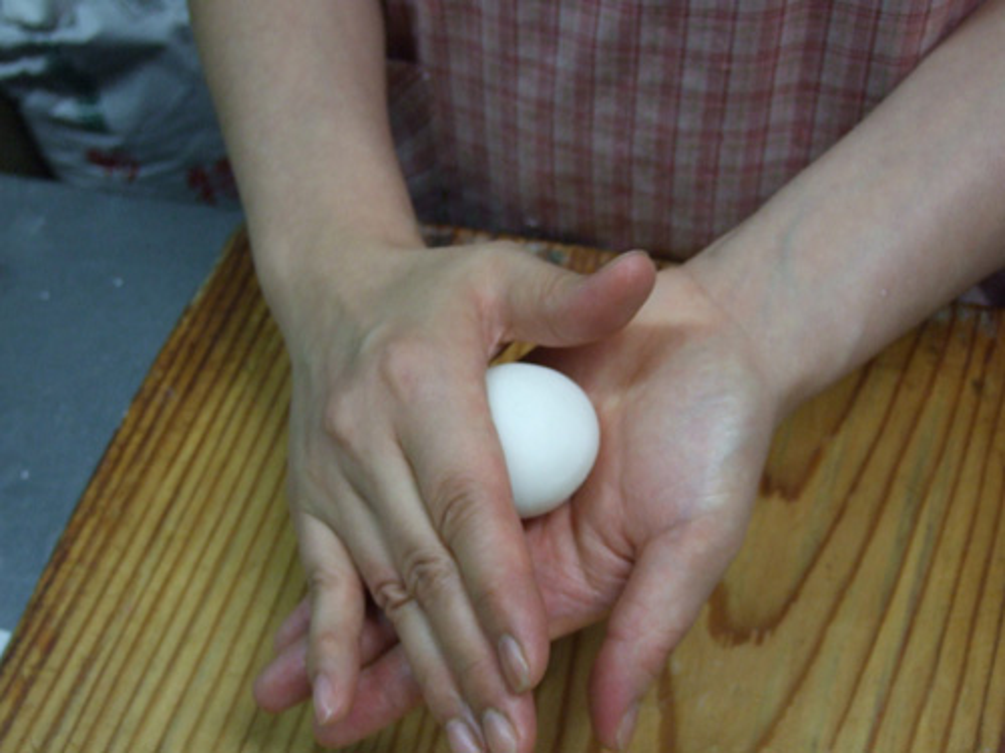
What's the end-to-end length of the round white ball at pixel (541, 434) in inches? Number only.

1.5

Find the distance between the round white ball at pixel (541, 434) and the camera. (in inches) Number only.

16.5

